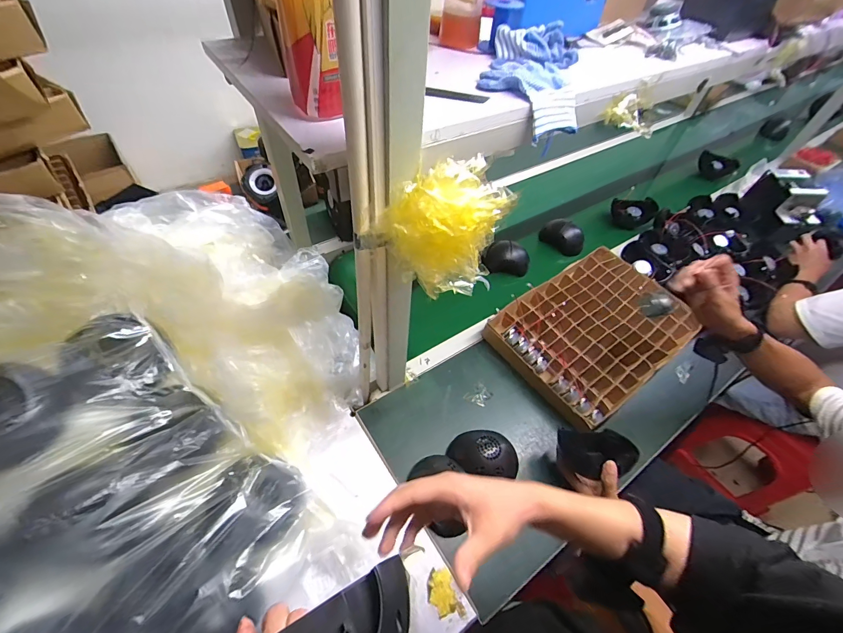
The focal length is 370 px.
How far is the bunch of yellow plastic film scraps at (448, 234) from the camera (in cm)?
40.5
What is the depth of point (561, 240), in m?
1.064
